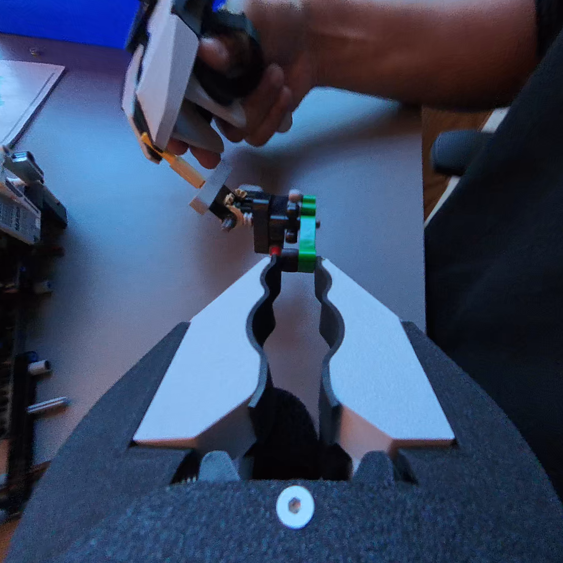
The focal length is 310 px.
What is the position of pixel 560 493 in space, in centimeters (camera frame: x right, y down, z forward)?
(13.0, 9.9, 13.0)

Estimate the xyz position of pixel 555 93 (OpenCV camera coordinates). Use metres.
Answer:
(0.157, -0.107, 0.170)

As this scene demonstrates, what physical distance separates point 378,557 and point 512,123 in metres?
0.26

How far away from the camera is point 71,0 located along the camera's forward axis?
32.9cm

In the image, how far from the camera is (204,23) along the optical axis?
0.574ft

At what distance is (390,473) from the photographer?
0.06 m

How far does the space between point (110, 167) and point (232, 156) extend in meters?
0.10

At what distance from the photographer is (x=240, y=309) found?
4.02 inches

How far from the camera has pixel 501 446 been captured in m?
0.06

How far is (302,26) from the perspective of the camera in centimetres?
24.8

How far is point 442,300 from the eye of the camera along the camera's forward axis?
22.5 cm

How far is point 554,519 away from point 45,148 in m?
0.38

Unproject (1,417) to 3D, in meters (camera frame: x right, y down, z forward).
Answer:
(-0.152, 0.074, 0.174)

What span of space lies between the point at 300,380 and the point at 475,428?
0.455ft

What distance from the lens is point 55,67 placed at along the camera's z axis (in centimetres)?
34.1

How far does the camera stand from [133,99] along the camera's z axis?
6.62 inches

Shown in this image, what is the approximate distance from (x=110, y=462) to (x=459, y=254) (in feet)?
0.80

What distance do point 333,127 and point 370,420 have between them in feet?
1.03
